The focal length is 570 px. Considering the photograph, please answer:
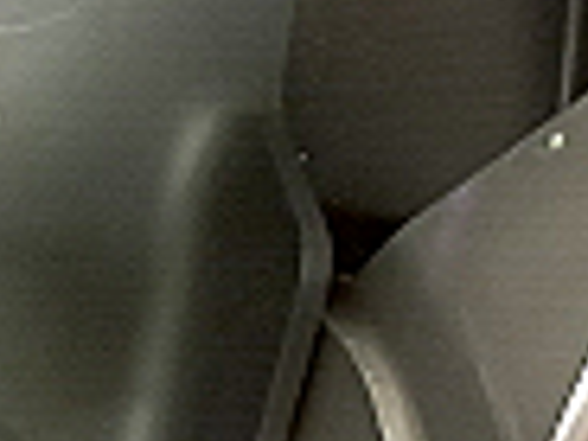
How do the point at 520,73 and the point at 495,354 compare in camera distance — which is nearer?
the point at 495,354

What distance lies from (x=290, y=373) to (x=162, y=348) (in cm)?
4.7

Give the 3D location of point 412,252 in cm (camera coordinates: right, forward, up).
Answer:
(3.2, 16.9, -0.9)

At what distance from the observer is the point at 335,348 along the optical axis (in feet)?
0.579

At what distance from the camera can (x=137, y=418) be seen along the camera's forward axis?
19.1 cm

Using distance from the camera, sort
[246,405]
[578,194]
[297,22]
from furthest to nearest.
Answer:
[297,22], [246,405], [578,194]

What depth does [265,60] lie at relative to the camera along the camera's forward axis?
206mm

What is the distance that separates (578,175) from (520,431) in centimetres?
5.9

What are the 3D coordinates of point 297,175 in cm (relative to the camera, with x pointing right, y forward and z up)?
(0.0, 18.9, 1.4)

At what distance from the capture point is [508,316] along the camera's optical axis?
0.480 feet

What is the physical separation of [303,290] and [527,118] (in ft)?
0.682

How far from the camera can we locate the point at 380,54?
27.4 centimetres

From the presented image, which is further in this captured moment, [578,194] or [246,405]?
[246,405]

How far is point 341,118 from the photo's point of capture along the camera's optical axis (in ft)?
0.881

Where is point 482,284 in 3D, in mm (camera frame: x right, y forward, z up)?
(46, 152, -16)

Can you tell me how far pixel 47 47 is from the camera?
169mm

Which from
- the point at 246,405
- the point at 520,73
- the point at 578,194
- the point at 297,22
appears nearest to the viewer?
the point at 578,194

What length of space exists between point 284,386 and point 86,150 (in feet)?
0.319

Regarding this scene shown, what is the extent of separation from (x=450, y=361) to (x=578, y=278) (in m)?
0.036

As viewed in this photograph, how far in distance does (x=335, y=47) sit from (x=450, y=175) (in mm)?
90

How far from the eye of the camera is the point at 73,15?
17.3cm

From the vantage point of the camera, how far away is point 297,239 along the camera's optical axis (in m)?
0.174

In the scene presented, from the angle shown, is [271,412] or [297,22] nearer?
[271,412]
